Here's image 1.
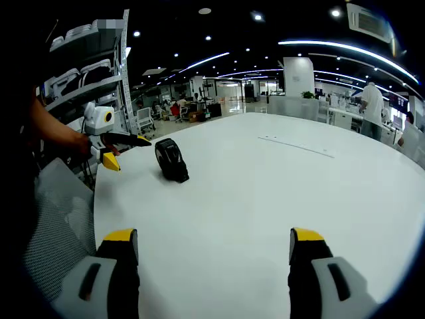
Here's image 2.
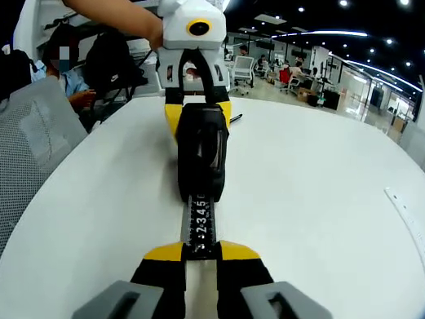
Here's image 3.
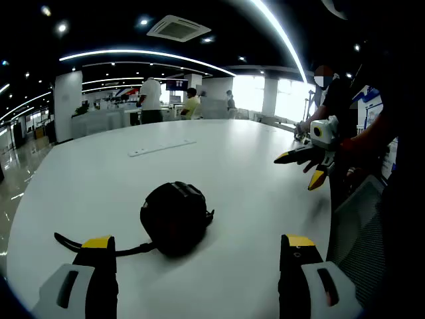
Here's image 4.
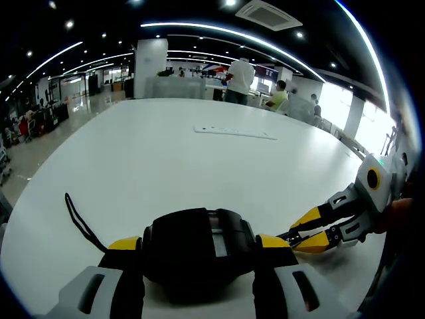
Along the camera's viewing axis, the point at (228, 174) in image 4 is 10 in out.
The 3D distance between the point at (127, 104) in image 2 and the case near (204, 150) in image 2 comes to 16 in.
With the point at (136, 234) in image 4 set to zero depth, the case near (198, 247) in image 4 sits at -3 in.
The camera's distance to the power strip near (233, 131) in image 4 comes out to 17 in.
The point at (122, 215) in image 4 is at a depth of 6 in.
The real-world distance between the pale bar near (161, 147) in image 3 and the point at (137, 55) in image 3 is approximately 185 in.
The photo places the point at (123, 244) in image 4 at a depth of 3 in.
